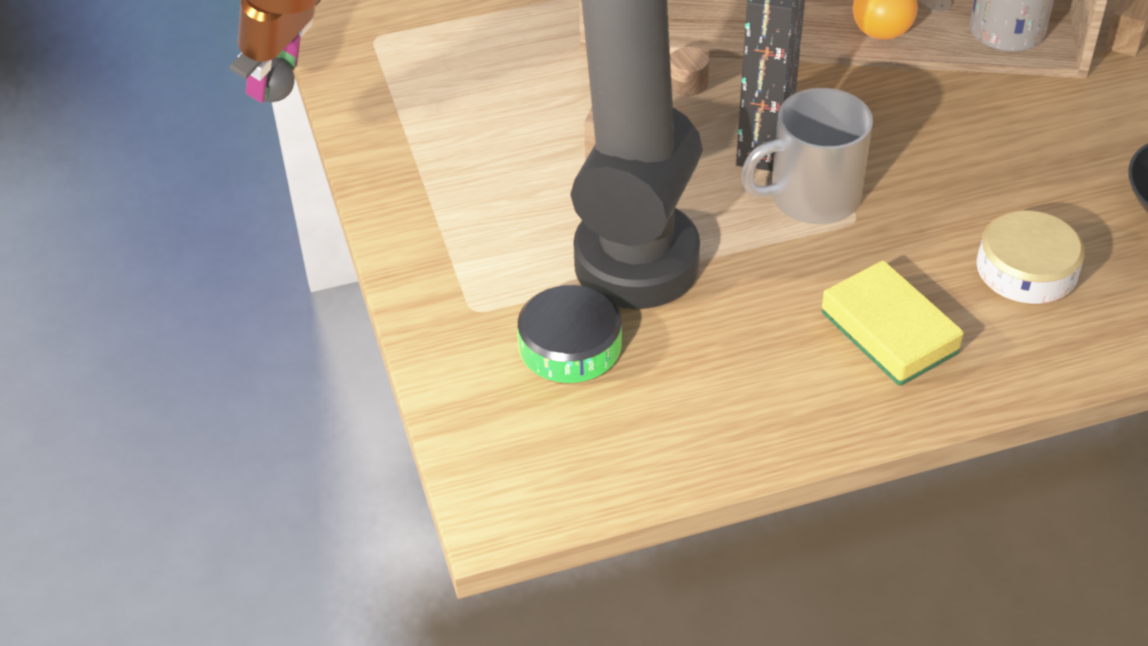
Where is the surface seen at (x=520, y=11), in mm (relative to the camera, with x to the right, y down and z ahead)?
(-55, -318, 1672)

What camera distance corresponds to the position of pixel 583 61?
161.5 cm

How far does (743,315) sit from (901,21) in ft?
1.272

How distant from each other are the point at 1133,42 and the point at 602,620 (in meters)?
0.865

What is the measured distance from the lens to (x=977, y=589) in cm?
193.2

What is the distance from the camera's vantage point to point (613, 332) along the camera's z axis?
1.322m

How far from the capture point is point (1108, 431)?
6.850ft

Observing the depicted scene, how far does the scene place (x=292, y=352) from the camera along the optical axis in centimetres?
221.1

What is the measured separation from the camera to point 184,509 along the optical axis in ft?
6.679

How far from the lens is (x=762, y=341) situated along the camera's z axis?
4.456 feet

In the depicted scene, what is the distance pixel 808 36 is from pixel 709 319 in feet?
1.276

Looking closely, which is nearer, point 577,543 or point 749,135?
point 577,543

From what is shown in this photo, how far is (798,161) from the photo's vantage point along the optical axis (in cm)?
140.8

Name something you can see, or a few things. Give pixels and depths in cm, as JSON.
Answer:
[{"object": "sponge", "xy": [891, 323], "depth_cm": 133.2}]

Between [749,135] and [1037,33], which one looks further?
[1037,33]

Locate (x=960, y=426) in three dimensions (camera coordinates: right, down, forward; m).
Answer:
(0.305, 0.082, 1.292)

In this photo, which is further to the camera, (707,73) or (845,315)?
(707,73)

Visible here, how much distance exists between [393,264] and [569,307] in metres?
0.181
